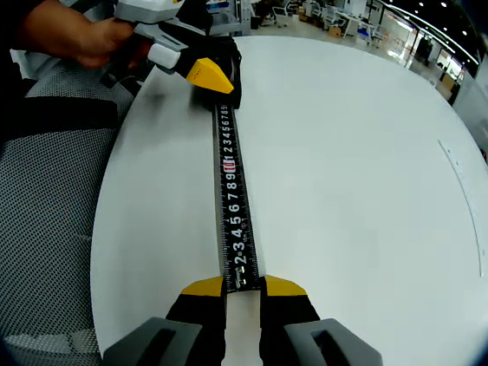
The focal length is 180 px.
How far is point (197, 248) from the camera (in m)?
0.137
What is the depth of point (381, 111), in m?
0.212
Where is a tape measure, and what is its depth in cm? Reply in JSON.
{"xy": [240, 272], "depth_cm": 10.8}
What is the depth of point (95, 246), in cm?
13.5
